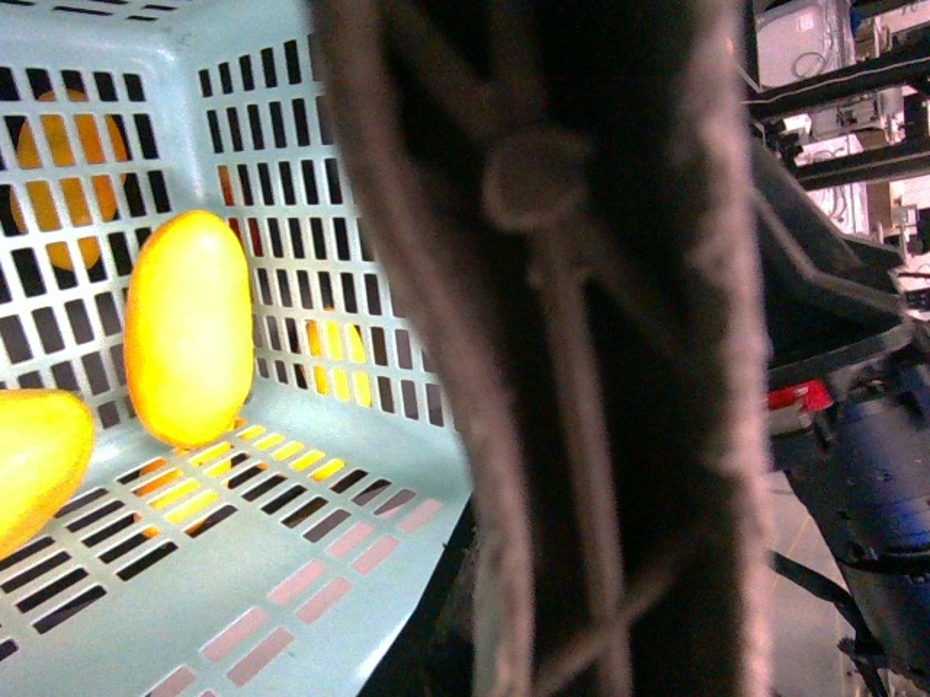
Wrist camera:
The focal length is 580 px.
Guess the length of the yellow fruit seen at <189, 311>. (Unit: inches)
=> 4.7
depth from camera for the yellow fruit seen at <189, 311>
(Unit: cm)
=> 27.4
